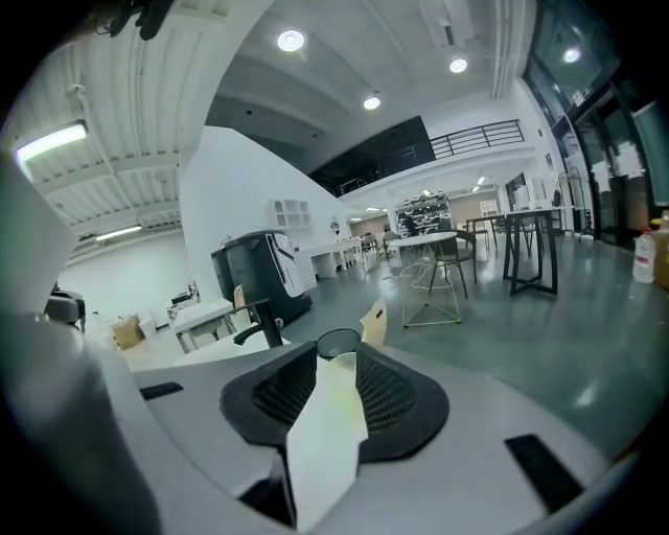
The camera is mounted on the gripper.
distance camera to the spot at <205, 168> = 6 ft.
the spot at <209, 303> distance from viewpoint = 4 ft.
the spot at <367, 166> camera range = 22 ft.
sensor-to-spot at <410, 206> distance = 18 ft.
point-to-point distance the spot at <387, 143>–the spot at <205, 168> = 23 ft.
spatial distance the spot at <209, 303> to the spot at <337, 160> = 27 ft.
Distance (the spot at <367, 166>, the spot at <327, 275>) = 19 ft.
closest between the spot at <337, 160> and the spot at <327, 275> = The spot at <327, 275>.
